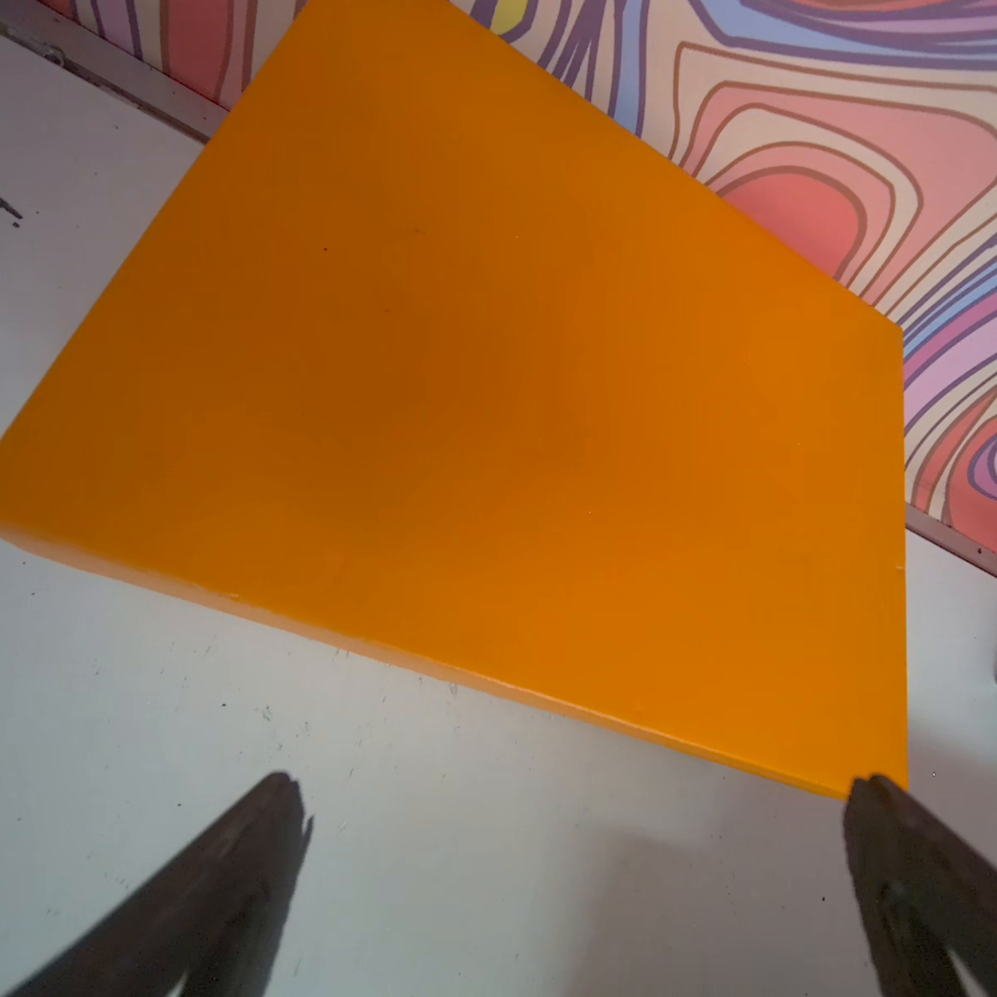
(1) what's the in-plane offset to the matte orange cardboard shoebox from the tool tip's line
Reply in plain English.
Solution: Shift it 0.033 meters left and 0.020 meters up.
(2) What advance is still needed to bring the fingertips level with the matte orange cardboard shoebox? Reply in plain English.
Solution: Estimated 0.130 meters.
